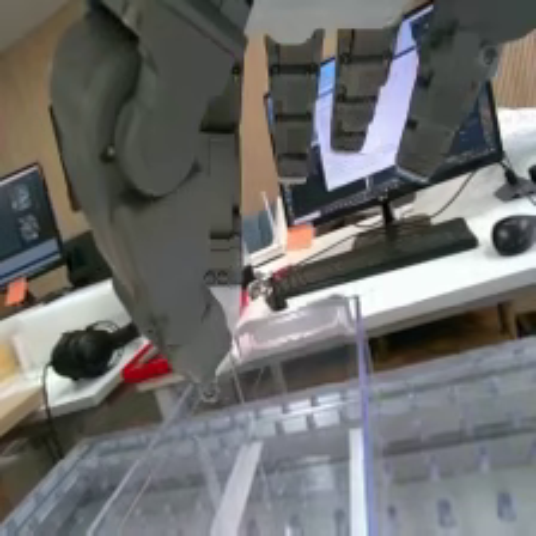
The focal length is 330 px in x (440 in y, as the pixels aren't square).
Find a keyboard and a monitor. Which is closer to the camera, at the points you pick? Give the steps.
Keyboard: pixel (427, 242), depth ≈ 66.3 cm
Monitor: pixel (29, 245), depth ≈ 126.5 cm
Depths: 66.3 < 126.5
Closer: keyboard
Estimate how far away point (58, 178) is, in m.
3.123
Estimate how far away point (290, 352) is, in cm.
23.6
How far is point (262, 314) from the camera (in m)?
0.705
